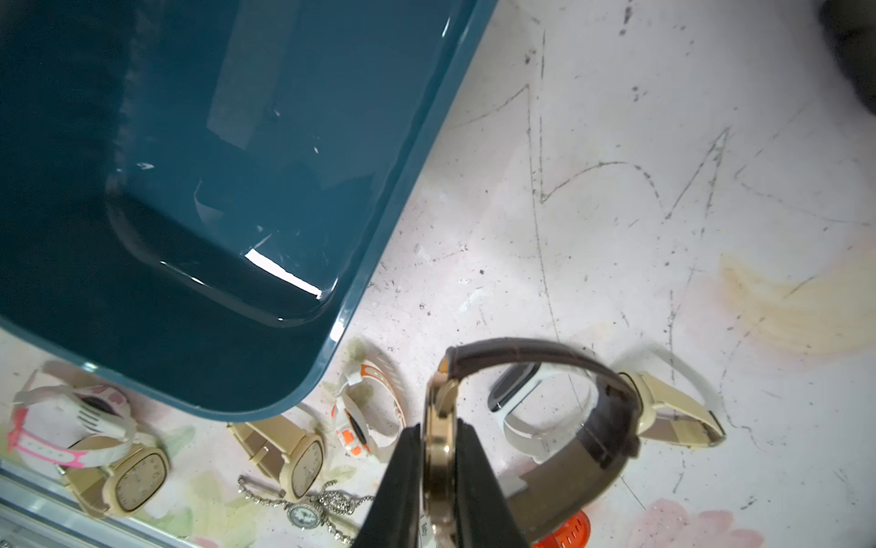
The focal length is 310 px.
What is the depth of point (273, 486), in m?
0.235
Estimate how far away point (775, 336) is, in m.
0.192
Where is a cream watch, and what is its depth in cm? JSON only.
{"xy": [284, 451], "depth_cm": 19.3}
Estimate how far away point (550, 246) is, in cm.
17.9
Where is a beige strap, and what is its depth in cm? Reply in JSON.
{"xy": [661, 430], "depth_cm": 19.9}
